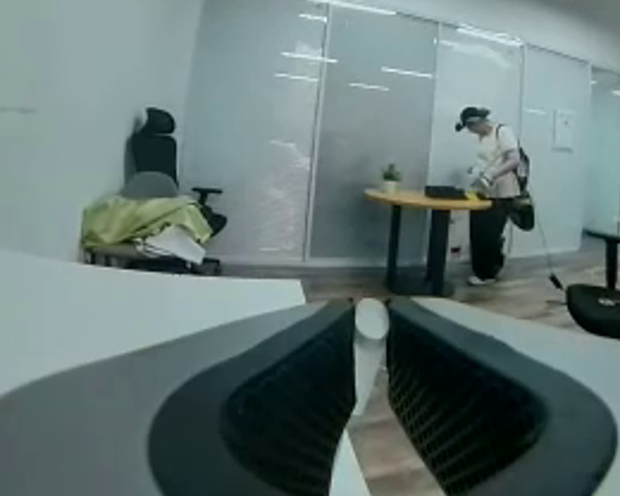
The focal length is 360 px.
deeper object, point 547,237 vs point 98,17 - Point 547,237.
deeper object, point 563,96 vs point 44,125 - Point 563,96.
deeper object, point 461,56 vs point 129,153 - Point 461,56.
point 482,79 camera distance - 2.73 m.
